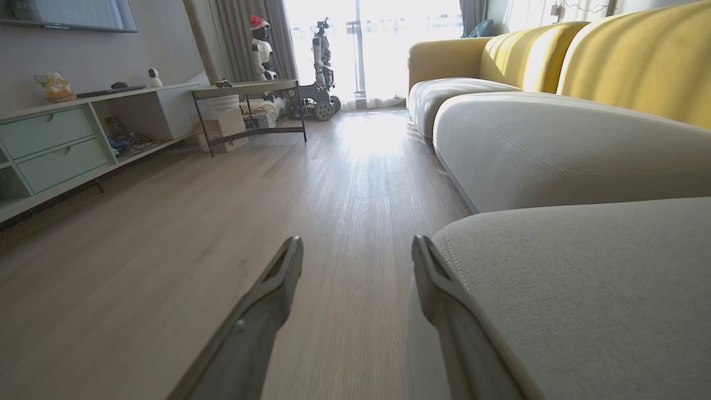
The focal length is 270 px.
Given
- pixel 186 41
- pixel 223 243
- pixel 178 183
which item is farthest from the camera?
pixel 186 41

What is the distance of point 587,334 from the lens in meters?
0.195

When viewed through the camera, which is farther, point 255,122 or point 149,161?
point 255,122

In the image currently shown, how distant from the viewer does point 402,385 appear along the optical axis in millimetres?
510

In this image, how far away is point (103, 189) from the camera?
161.5cm

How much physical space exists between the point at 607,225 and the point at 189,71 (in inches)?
122.95

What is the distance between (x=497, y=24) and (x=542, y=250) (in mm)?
3278

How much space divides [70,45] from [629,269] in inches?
100.25

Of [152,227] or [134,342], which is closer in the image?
[134,342]

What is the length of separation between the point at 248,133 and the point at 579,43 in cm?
214.3

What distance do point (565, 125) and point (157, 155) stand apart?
268.3 centimetres

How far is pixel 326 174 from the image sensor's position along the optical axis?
5.029 feet

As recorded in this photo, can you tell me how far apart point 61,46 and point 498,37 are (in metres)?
2.950

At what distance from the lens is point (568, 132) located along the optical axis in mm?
626

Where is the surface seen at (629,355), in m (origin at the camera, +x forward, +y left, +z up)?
(0.173, -0.180, -0.101)

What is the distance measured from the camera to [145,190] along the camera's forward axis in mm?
1568

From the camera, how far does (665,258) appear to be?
24.0cm

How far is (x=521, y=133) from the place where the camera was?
0.703 metres

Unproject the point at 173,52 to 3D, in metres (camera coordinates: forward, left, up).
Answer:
(2.367, 1.581, 1.289)

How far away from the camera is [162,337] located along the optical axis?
65.4 cm

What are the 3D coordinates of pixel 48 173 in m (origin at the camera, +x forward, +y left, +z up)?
(1.185, 1.369, 0.120)

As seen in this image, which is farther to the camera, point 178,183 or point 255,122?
point 255,122

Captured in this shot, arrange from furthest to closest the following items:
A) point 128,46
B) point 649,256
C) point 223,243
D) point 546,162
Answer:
point 128,46
point 223,243
point 546,162
point 649,256
